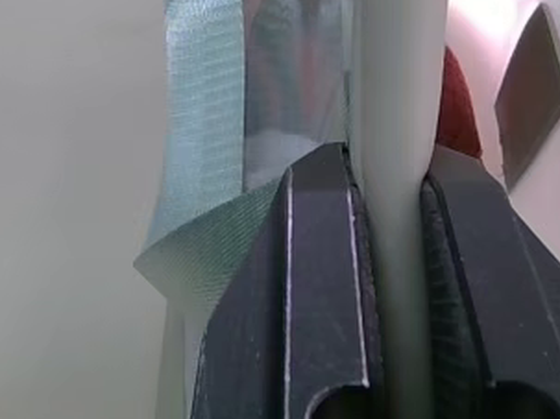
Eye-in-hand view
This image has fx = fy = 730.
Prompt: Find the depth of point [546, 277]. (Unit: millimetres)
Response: That's 64 mm.

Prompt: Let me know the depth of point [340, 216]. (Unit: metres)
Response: Close to 0.070 m.

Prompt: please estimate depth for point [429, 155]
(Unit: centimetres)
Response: 7.7 cm from the camera.

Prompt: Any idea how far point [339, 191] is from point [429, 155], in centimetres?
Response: Somewhere around 1.1 cm.

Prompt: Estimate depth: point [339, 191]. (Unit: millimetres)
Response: Close to 73 mm.

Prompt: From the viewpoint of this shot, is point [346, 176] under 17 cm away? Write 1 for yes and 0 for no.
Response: 1

